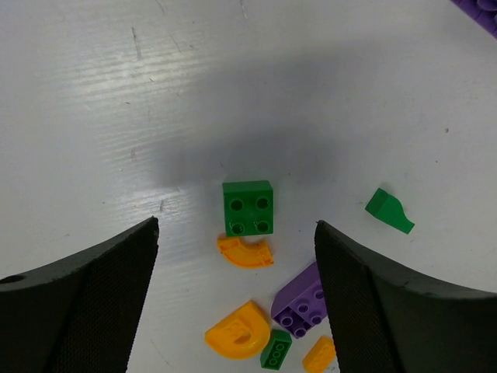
Euclidean distance to the yellow plastic brick near [242, 334] from fingertips: 0.135 m.
the purple brick near [299, 307] lateral offset from the gripper axis: Right 0.044 m.
hand lateral shift for the green brick near [273, 355]: Right 0.028 m.
gripper advance needed to reach the green lego near [247, 198]: 0.037 m.
